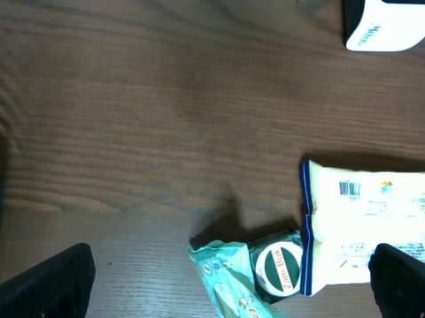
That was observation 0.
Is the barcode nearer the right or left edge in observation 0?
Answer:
Right.
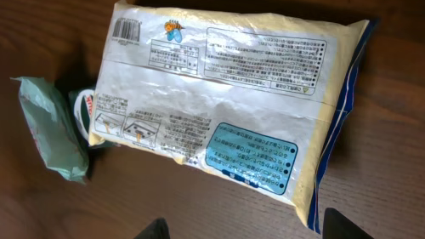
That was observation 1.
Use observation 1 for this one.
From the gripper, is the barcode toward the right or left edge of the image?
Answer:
Left.
